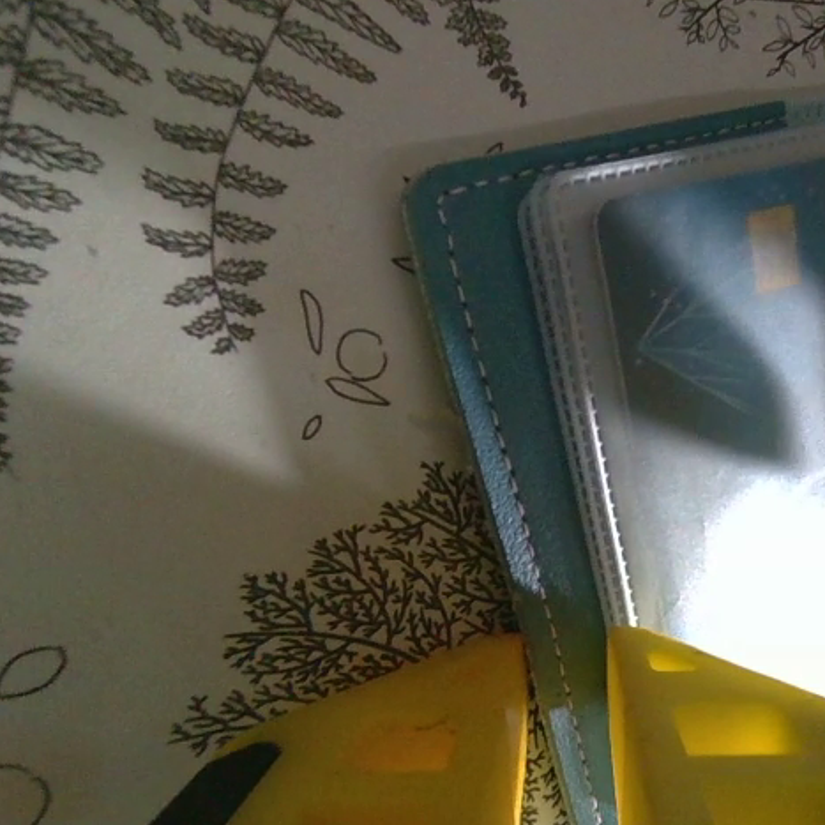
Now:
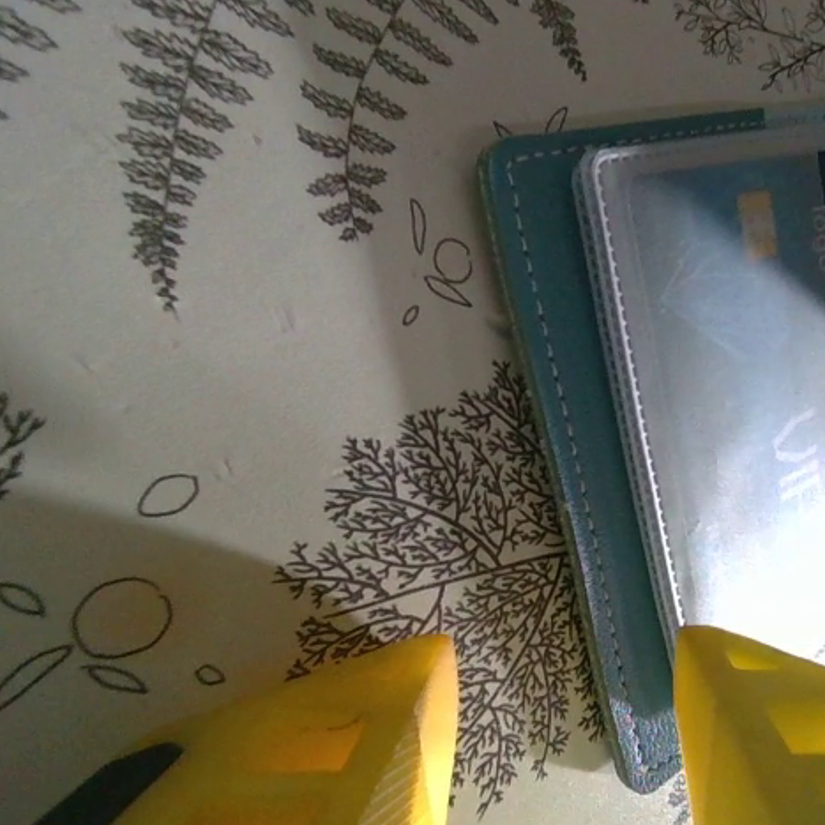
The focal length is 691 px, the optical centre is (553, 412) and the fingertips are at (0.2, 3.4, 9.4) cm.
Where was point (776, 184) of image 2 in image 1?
[803, 196]
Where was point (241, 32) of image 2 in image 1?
[54, 121]
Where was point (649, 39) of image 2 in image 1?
[611, 36]
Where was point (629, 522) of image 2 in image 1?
[593, 608]
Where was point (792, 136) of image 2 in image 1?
out of view
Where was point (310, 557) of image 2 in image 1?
[211, 710]
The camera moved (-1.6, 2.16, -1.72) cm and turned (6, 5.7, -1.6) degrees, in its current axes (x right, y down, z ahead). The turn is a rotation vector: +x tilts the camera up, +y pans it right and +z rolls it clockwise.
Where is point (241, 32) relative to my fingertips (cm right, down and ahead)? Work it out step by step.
In image 1: (54, 121)
Lens distortion: small
Corrected for the turn = (54, 121) rotated by (-6, -5.7, 1.6) degrees = (-27, 169)
Disparity in x = -27 - 241 = -268 px
Pixels from centre = -27 - 553 = -580 px
Depth = (focal length * move right - pixels from centre * move ahead) / disparity = (691 * (-1.6) - (-580) * (-1.72)) / (-268) = (-1105.6 - 997.6) / (-268) = -2103.2 / (-268) = 7.8 cm
Right of the camera = (x - centre x) * depth / focal length = (241 - 553) * 7.8 / 691 = -3.5 cm
Down from the camera = (y - centre y) * depth / focal length = (32 - 412) * 7.8 / 691 = -4.3 cm
Offset = (right, down, depth) - fingertips = (-3.5, -4.3, 7.8) - (0.2, 3.4, 9.4) = (-3.7, -7.7, -1.6) cm
Would the fingertips close on that exact spot? no
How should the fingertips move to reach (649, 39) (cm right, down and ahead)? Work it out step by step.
In image 1: (611, 36)
Lens distortion: small
Corrected for the turn = (611, 36) rotated by (-6, -5.7, 1.6) degrees = (550, 127)
Disparity in x = 550 - 649 = -99 px
Pixels from centre = 550 - 553 = -3 px
Depth = (focal length * move right - pixels from centre * move ahead) / disparity = (691 * (-1.6) - (-3) * (-1.72)) / (-99) = (-1105.6 - 5.16) / (-99) = -1110.76 / (-99) = 11.2 cm
Right of the camera = (x - centre x) * depth / focal length = (649 - 553) * 11.2 / 691 = 1.6 cm
Down from the camera = (y - centre y) * depth / focal length = (39 - 412) * 11.2 / 691 = -6.0 cm
Offset = (right, down, depth) - fingertips = (1.6, -6.0, 11.2) - (0.2, 3.4, 9.4) = (1.4, -9.4, 1.8) cm
Would the fingertips close on that exact spot? no
